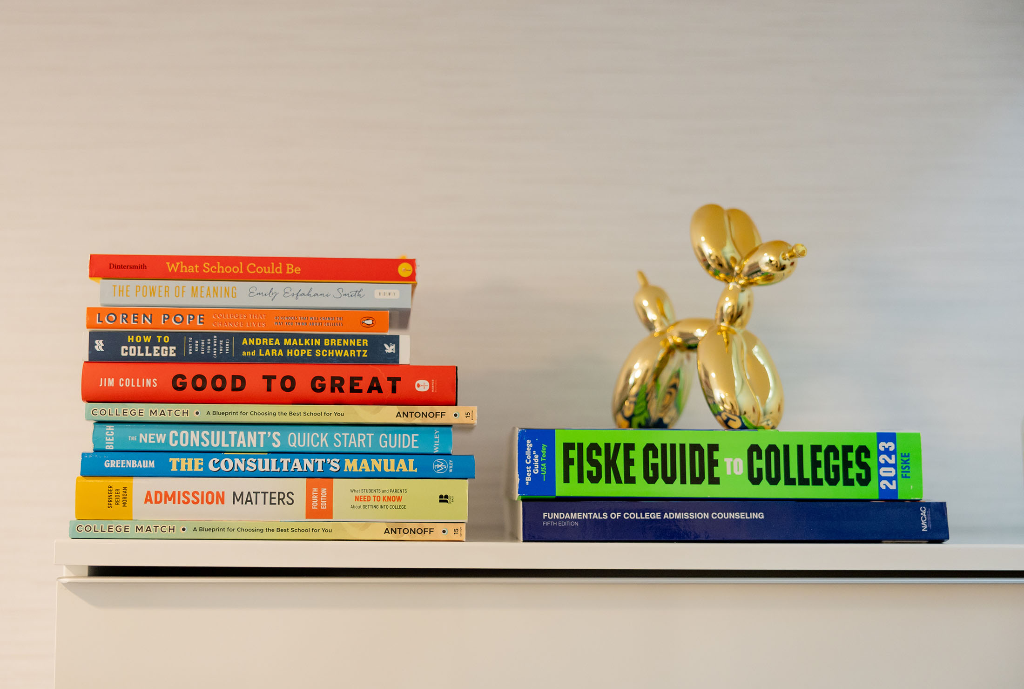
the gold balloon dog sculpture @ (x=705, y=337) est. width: 10.9 centimetres
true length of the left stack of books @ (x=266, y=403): 24.5 centimetres
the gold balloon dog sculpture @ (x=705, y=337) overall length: 15.3 centimetres
